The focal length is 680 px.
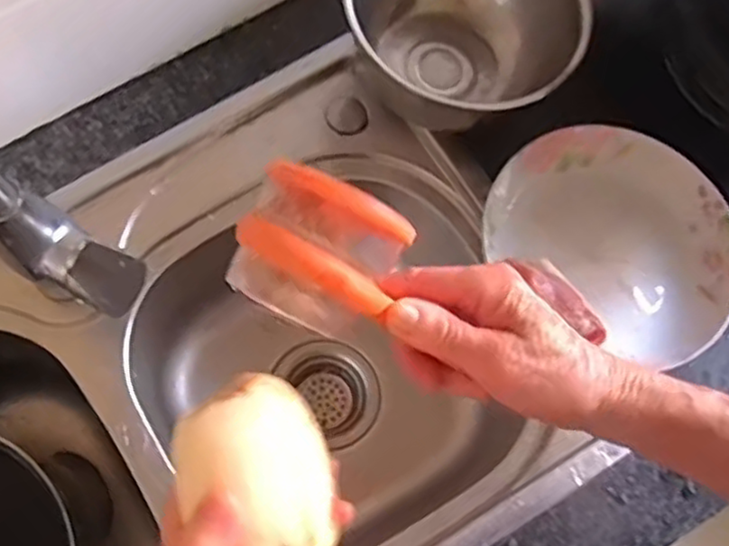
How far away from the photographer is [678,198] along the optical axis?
0.577 m

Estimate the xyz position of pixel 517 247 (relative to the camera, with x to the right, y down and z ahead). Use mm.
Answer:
(114, -14, 543)

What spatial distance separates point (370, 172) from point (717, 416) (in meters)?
0.360

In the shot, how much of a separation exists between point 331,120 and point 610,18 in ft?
0.865

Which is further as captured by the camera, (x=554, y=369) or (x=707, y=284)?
(x=707, y=284)

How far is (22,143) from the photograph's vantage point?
22.24 inches

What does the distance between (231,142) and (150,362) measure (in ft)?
0.685

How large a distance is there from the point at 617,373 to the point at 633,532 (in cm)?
24.4

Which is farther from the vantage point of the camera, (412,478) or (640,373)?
(412,478)

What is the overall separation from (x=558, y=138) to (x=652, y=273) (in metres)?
0.129

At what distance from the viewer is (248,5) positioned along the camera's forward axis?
27.74 inches

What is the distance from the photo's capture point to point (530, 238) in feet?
1.822

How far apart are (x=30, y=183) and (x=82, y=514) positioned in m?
0.307

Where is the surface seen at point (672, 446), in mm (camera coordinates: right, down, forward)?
(144, 83, 326)

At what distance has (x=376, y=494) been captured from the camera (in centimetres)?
61.3

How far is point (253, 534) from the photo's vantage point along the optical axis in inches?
10.20

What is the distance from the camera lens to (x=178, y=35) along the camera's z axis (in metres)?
0.659

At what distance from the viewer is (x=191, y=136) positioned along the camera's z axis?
0.575m

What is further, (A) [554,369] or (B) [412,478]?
(B) [412,478]

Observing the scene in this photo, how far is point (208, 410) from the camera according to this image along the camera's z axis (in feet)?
0.919

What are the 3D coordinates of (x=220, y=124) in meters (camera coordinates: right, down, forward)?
(-0.120, -0.118, 0.585)
